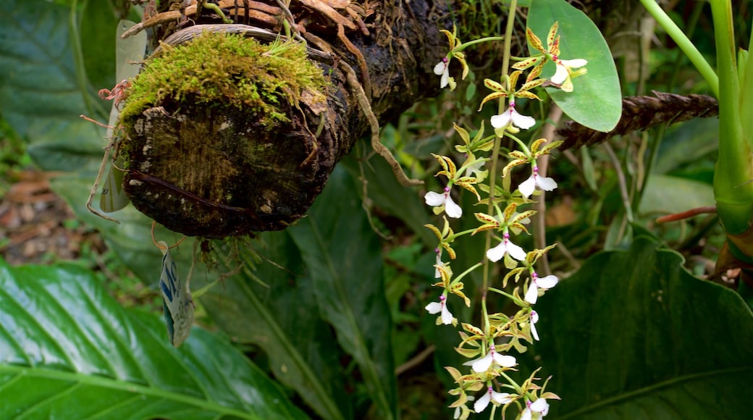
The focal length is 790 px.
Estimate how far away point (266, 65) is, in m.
0.47
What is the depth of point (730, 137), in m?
0.54
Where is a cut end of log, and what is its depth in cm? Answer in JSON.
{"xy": [226, 138], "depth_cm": 47.3}
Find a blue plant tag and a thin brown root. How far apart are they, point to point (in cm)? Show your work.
Blue plant tag: pixel (174, 300), depth ≈ 54.8 cm
Thin brown root: pixel (376, 129), depth ≈ 52.7 cm
Difference across the image ≈ 18.1 cm
Depth difference = 54.8 - 52.7 = 2.1 cm
Total distance = √(difference across the image² + depth difference²) = √(18.1² + 2.1²) = 18.2 cm
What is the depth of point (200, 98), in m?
0.46
